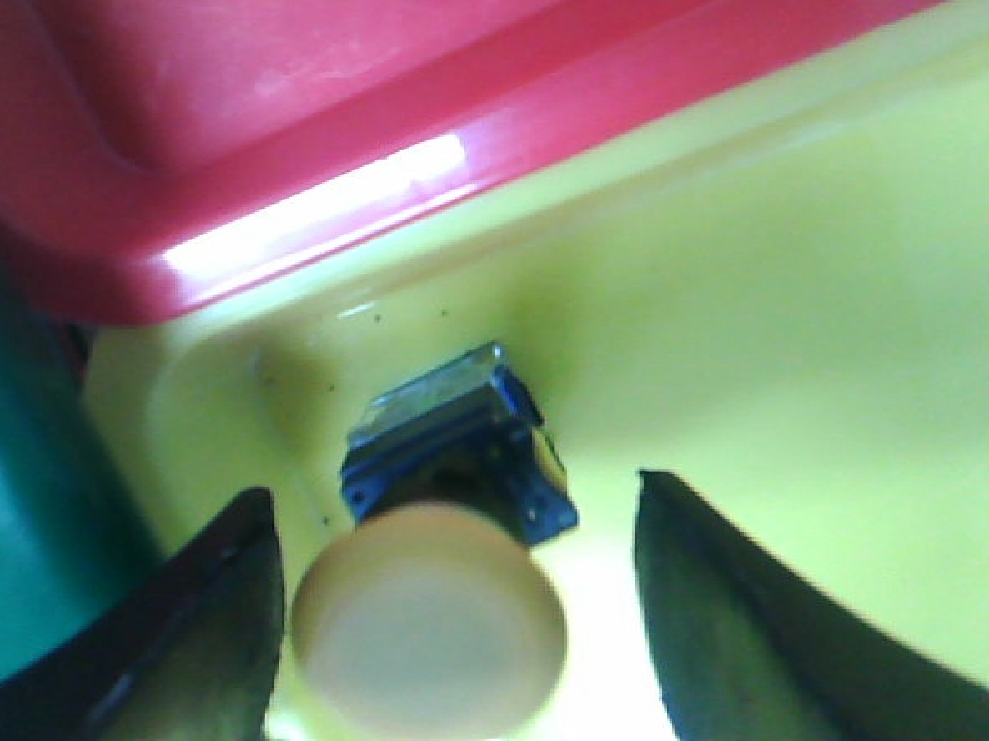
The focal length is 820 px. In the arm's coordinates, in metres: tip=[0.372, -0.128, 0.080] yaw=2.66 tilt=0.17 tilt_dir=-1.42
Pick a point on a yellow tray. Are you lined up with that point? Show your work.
Yellow tray: pixel (788, 257)
Where the gripper would land: (470, 546)
Gap right in the image ≈ 0.060 m
Gap up in the image ≈ 0.030 m
Image right, in the arm's axes = (cos(yaw), sin(yaw)) = (cos(2.66), sin(2.66)) = (-0.886, 0.463)
Image up, in the arm's axes = (-sin(yaw), cos(yaw)) = (-0.463, -0.886)
Move = gap right × image right + gap up × image up = 0.060 × (-0.886, 0.463) + 0.030 × (-0.463, -0.886) = (-0.067, 0.001) m
New position = tip + move = (0.372, -0.128) + (-0.067, 0.001) = (0.305, -0.127) m
Distance to move = √((-0.067)² + 0.001²) = 0.067 m
Lined up (within 0.02 m)? 0.067 ≥ 0.02, so no
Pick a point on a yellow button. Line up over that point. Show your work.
Yellow button: pixel (432, 631)
Where the gripper would land: (470, 546)
Gap right in the image ≈ -0.003 m
Gap up in the image ≈ -0.006 m
Image right, in the arm's axes = (cos(yaw), sin(yaw)) = (cos(2.66), sin(2.66)) = (-0.886, 0.463)
Image up, in the arm's axes = (-sin(yaw), cos(yaw)) = (-0.463, -0.886)
Move = gap right × image right + gap up × image up = -0.003 × (-0.886, 0.463) + (-0.006) × (-0.463, -0.886) = (0.005, 0.004) m
New position = tip + move = (0.372, -0.128) + (0.005, 0.004) = (0.377, -0.124) m
Distance to move = √(0.005² + 0.004²) = 0.006 m
Lined up before the move (within 0.02 m)? 0.006 < 0.02, so yes
